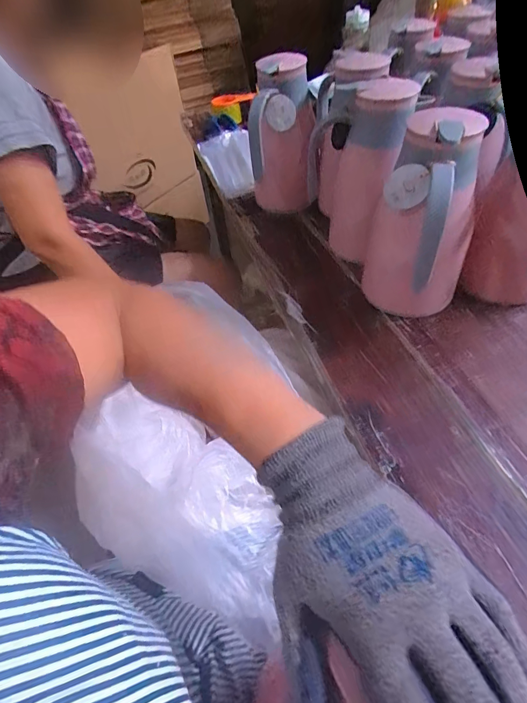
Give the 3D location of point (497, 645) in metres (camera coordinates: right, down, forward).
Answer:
(0.105, 0.132, 0.172)

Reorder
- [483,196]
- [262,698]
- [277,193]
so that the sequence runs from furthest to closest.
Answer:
1. [277,193]
2. [483,196]
3. [262,698]

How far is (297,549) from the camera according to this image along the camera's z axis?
0.203 meters

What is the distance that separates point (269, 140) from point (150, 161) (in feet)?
4.086

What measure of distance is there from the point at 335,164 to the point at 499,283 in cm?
32.3

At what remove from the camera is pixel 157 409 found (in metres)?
0.529

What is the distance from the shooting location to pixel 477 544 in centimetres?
37.6

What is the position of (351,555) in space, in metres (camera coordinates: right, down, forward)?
(0.044, 0.102, 0.191)

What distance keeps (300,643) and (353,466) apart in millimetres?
93

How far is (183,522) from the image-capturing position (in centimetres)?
38.6

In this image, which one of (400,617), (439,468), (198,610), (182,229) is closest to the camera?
(400,617)

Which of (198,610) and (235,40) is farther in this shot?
(235,40)

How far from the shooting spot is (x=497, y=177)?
0.521 metres

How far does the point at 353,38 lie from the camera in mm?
1083

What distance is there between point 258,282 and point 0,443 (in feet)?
4.635

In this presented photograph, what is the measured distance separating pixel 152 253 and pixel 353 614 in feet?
3.061

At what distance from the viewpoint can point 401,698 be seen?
15.7 cm

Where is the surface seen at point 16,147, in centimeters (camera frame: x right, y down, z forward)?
(-41.1, -34.0, 63.8)

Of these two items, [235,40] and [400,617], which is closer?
[400,617]

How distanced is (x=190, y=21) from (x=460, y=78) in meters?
2.007

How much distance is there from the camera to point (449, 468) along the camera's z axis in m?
0.427

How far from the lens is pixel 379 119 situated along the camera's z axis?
54.2cm

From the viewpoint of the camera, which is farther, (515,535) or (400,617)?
(515,535)
